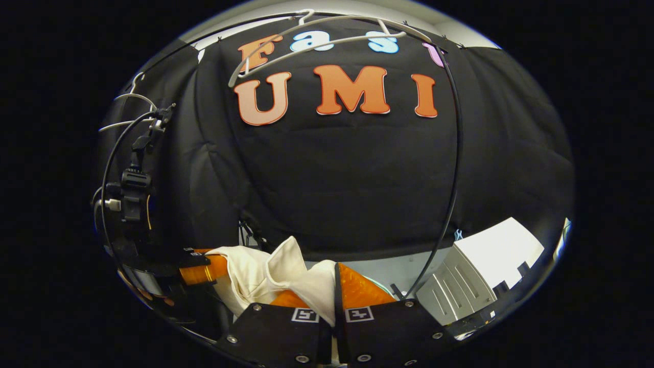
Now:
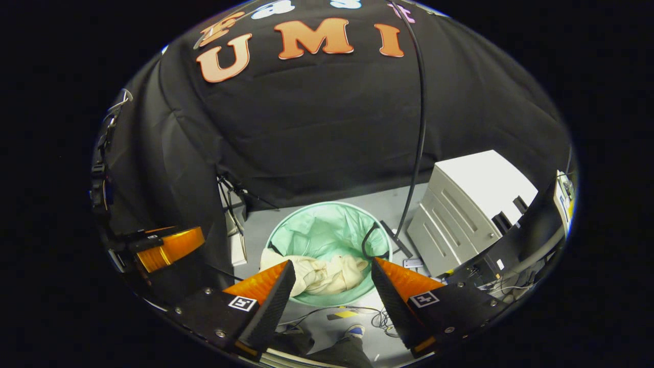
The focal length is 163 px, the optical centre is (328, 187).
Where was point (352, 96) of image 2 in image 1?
[383, 164]
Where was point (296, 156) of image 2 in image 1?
[320, 216]
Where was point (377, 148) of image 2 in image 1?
[400, 215]
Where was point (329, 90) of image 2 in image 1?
[362, 156]
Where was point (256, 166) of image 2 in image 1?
[279, 219]
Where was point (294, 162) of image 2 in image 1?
[317, 221]
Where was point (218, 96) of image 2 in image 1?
[253, 141]
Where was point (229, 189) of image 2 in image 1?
[248, 234]
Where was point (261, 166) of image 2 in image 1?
[284, 220]
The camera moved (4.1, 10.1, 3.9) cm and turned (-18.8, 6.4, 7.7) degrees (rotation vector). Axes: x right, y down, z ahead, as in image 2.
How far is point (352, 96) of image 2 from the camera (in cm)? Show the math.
In image 1: (383, 164)
Lens distortion: too large to triangulate
Depth ≈ 73.4 cm
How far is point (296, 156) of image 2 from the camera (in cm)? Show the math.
In image 1: (320, 216)
Lens distortion: small
With the camera's turn undone = (320, 216) rotated by (18.8, -6.4, -7.7) degrees = (302, 164)
Parallax in y = 164 − 156 = 8 px, too small to triangulate
Depth ≈ 96.1 cm
